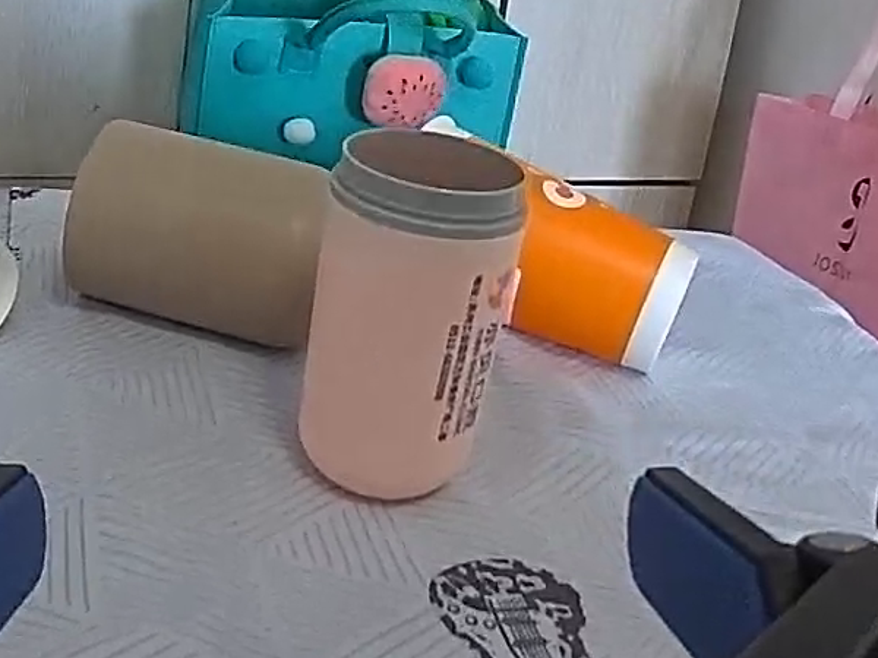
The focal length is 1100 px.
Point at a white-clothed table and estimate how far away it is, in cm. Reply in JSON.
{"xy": [164, 581], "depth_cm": 30.5}
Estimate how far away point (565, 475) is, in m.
0.387
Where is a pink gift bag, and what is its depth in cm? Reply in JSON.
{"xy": [858, 233], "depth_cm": 102.3}
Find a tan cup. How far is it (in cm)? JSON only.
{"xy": [196, 233], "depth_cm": 42.2}
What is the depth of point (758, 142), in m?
1.147
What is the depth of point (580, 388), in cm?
45.3
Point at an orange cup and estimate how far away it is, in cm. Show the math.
Pixel: (588, 268)
Opposite edges: (553, 346), (615, 208)
Span in the image = √((615 − 553)² + (346 − 208)²) = 151 px
Physical span ≈ 6.6 cm
Depth = focal length × physical span / span in the image = 1100 × 6.6 / 151 = 48.1 cm
